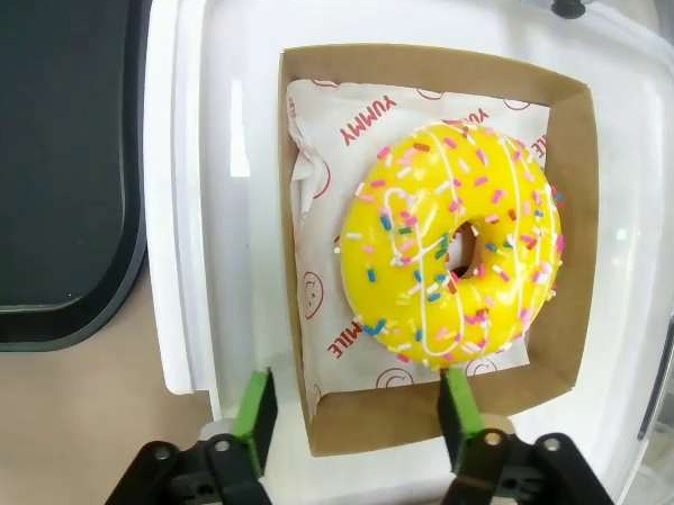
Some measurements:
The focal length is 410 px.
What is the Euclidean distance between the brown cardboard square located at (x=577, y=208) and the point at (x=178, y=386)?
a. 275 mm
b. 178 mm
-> b
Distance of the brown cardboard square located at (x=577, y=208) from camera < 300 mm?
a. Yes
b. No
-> a
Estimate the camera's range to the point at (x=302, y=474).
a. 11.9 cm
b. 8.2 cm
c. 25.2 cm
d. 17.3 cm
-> d
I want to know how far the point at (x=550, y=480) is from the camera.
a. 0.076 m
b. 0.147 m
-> a
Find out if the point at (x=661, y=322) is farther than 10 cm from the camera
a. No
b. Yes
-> b
